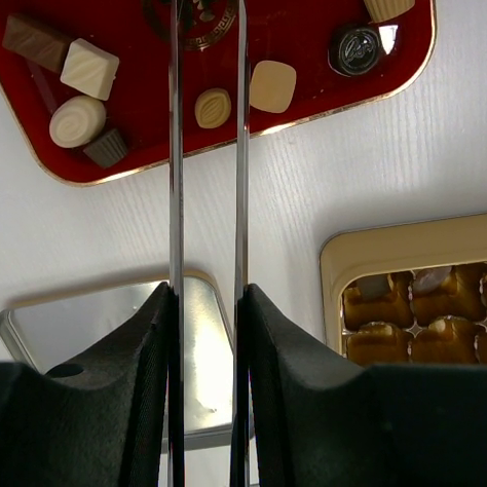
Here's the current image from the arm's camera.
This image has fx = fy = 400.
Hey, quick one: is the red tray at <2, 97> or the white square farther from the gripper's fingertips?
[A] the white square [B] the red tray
B

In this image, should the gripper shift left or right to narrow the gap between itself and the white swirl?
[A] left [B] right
A

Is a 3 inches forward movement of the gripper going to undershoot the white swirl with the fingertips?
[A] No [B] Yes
B

